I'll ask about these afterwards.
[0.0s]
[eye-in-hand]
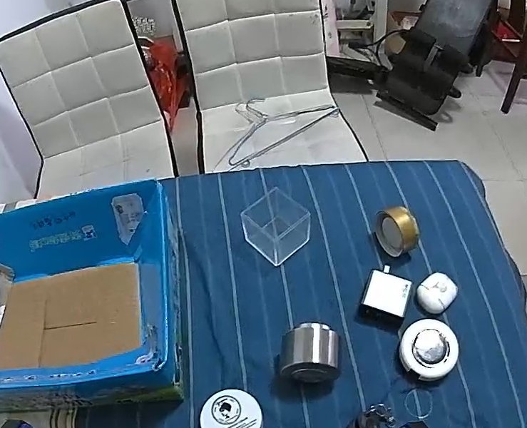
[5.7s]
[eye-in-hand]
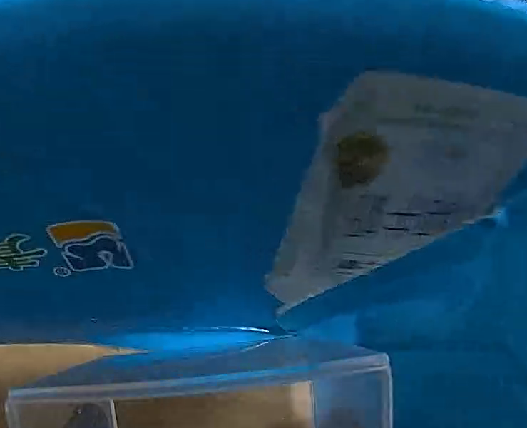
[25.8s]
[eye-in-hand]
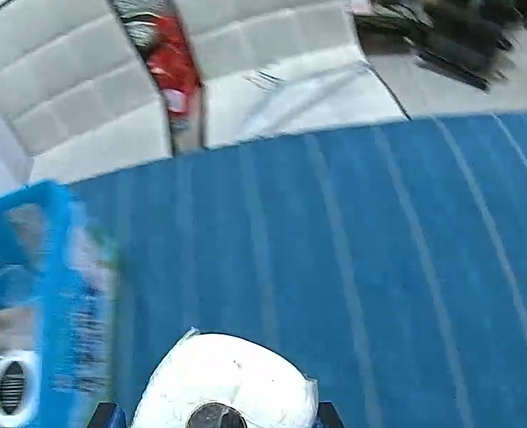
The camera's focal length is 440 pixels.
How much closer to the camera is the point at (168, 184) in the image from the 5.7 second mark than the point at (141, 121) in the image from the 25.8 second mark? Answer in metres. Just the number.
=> 0.949
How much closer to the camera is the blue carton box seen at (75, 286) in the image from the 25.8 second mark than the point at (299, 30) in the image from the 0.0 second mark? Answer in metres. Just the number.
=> 0.857
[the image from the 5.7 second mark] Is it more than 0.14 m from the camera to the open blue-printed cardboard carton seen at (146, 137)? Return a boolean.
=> false
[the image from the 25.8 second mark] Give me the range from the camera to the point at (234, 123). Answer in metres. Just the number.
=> 0.921
